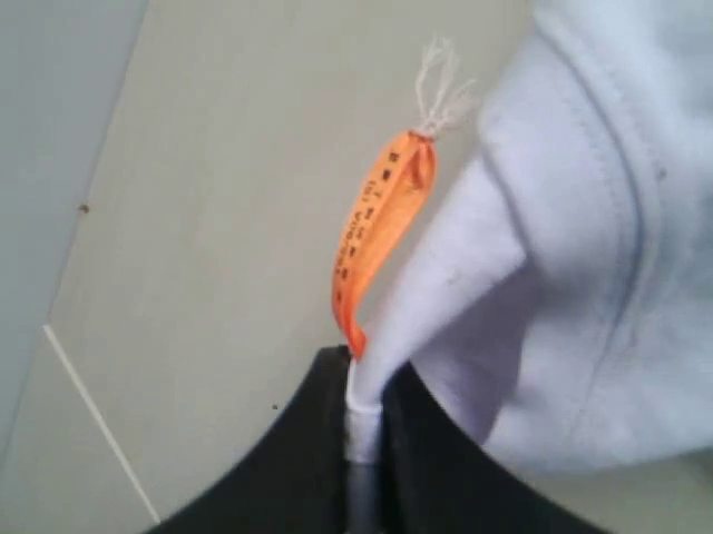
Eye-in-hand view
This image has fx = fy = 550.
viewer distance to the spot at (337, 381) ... 99 millimeters.
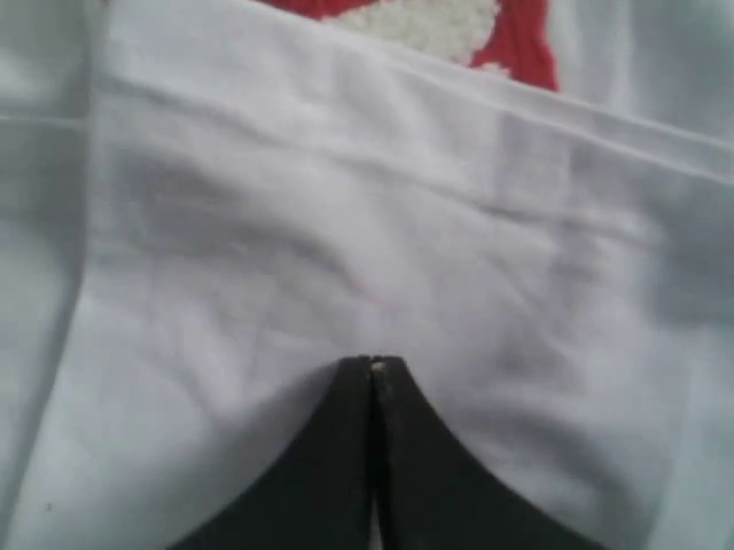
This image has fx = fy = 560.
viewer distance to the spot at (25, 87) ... 111 millimeters.
